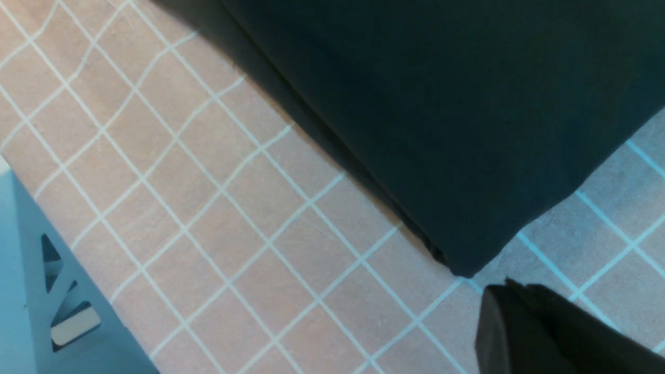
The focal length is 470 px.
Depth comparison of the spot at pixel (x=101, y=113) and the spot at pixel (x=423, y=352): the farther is the spot at pixel (x=101, y=113).
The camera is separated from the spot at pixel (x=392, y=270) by 29.2 centimeters.
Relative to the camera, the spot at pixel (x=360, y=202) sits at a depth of 29.9 centimeters.
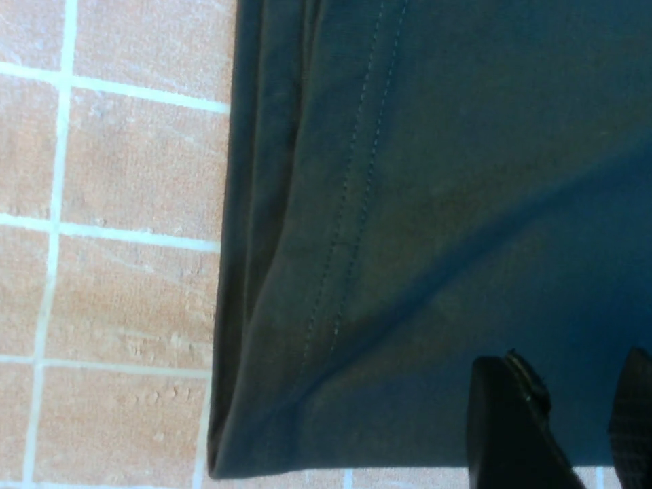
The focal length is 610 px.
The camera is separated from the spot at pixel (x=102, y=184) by 16.9 centimeters.
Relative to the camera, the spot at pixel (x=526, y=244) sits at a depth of 18.3 centimeters.
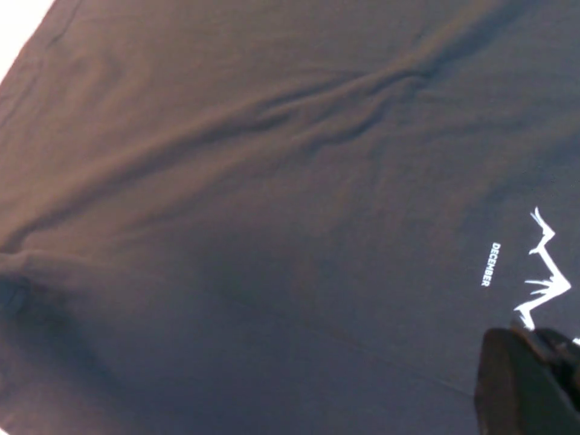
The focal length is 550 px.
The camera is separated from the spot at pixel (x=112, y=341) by 36.4 centimeters.
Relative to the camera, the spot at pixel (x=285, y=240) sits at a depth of 36.7 centimeters.
